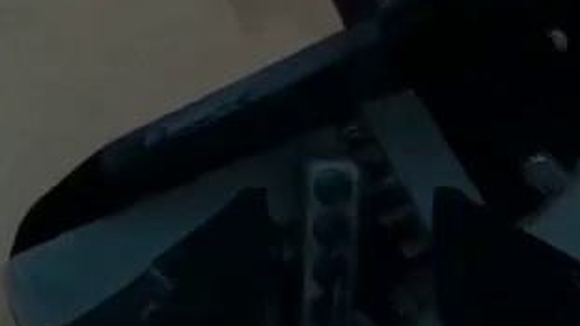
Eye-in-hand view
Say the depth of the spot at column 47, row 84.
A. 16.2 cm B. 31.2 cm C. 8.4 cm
A. 16.2 cm
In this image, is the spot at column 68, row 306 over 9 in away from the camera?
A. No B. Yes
A. No
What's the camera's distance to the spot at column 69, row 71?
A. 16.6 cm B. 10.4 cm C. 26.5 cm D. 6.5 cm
A. 16.6 cm
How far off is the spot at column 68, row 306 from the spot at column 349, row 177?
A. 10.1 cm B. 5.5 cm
B. 5.5 cm
